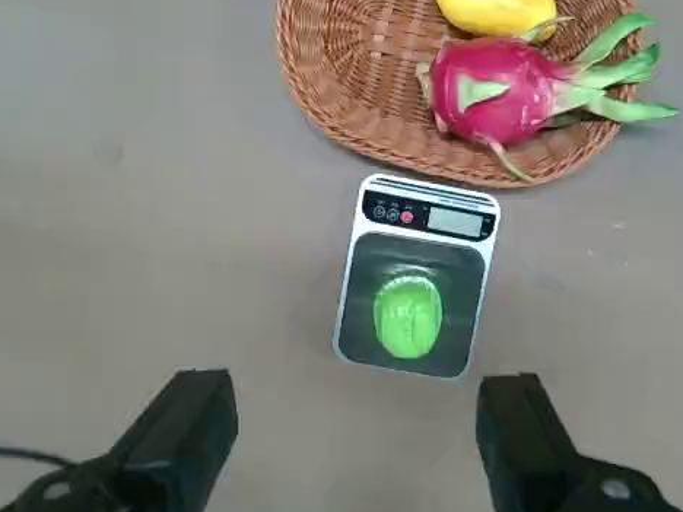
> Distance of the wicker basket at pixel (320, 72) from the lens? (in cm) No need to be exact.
approximately 57 centimeters
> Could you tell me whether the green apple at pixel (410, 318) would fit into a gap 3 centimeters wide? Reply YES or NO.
NO
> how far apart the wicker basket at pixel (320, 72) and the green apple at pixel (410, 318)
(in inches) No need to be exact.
approximately 10 inches
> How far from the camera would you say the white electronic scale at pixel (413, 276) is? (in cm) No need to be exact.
approximately 59 centimeters
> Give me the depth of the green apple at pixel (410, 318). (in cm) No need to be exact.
approximately 52 centimeters
